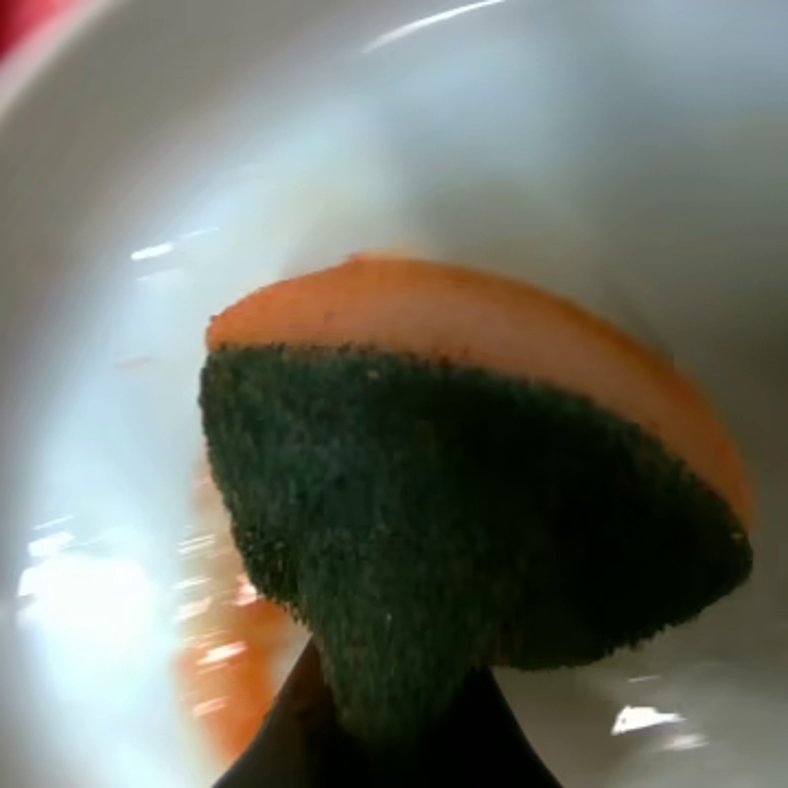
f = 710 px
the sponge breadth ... 5 cm.
